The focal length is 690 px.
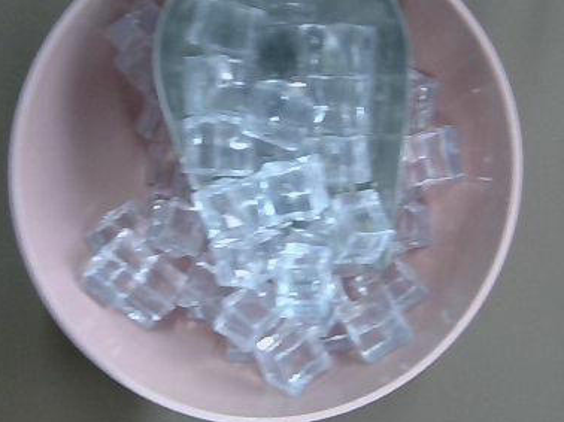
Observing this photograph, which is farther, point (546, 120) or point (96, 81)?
point (546, 120)

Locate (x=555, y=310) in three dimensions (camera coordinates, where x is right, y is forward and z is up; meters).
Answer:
(0.145, 0.365, -0.053)

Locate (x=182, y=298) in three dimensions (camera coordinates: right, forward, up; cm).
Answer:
(-4.4, 30.7, -3.9)

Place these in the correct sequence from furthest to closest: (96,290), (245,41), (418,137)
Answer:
(418,137) → (96,290) → (245,41)

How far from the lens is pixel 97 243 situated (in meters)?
0.310

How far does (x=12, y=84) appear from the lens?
0.355m

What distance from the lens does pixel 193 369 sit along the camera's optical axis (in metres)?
0.297

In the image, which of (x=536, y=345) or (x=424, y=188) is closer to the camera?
(x=424, y=188)

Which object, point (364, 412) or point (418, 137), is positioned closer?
point (418, 137)

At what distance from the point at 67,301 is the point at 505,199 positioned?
0.195 m

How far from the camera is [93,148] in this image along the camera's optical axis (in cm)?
31.3

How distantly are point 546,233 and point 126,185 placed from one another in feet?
0.715

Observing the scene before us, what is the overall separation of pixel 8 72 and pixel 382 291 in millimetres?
219

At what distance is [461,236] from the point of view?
32.4 cm

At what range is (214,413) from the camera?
0.270 meters

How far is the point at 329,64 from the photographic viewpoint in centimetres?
27.8

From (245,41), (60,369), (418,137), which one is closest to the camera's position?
(245,41)

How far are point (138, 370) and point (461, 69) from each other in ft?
0.643

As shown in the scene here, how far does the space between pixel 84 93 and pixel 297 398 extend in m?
0.160

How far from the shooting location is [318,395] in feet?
0.936

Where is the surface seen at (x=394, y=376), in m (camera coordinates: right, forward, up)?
(0.047, 0.286, -0.069)

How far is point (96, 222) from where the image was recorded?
1.043 ft
